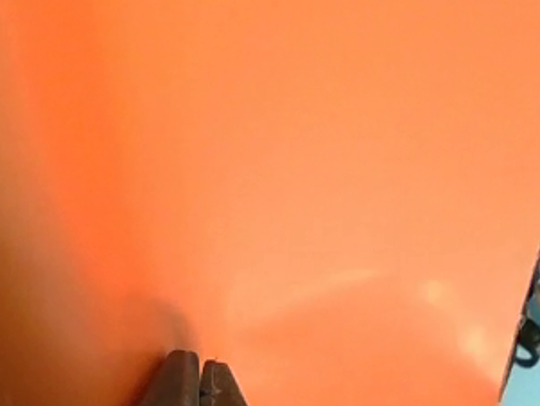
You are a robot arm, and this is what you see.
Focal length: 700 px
From the lens, the spot at column 34, row 331 is about 10.9 cm away.
The distance of the spot at column 201, row 171 from the spot at column 268, row 284 is about 3.5 cm.
The range from the camera to the spot at column 327, row 29 is 15.8 cm.
Looking through the camera, the spot at column 298, row 306 is about 17.0 cm away.
Measured point to point, the spot at column 327, row 29 and the spot at column 27, row 340 are 9.2 cm apart.
The spot at column 201, row 171 has a depth from the camera of 14.0 cm.
